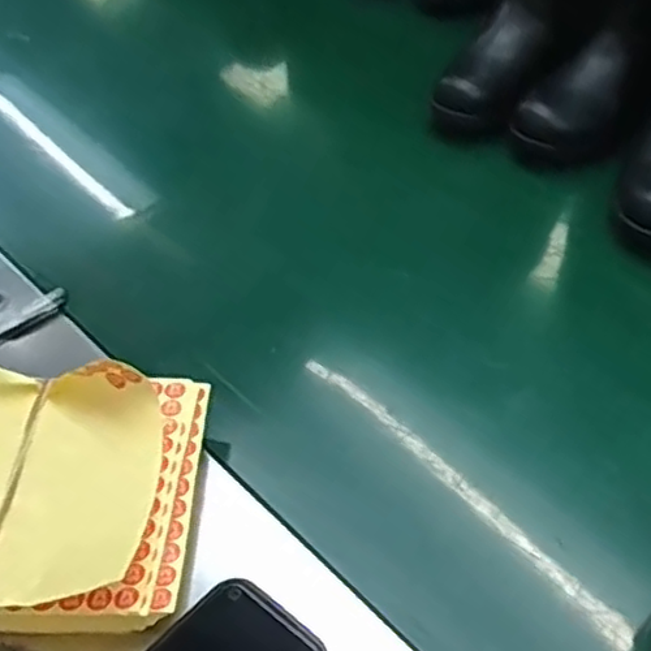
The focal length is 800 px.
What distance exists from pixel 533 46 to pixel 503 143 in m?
0.10

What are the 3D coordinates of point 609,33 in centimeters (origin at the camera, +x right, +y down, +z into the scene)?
(26.0, -26.4, 72.0)

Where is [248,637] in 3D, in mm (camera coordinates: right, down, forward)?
(-40, 166, 422)

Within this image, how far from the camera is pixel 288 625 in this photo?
427mm

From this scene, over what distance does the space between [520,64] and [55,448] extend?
53.2cm

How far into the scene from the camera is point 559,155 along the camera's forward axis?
0.74m

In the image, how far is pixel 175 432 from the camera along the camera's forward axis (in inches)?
19.92

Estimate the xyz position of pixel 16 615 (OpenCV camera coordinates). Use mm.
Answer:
(-156, 151, 430)

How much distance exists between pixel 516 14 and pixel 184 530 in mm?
556

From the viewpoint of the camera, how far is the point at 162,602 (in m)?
0.44

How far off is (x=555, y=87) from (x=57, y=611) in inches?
22.84

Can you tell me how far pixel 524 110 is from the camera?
2.334ft

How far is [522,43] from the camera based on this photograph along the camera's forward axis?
75.1cm

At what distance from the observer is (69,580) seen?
0.42 meters

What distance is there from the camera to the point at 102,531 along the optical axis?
1.469ft

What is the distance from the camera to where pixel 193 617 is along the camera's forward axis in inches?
17.13

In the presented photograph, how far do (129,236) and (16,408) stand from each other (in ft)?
4.97
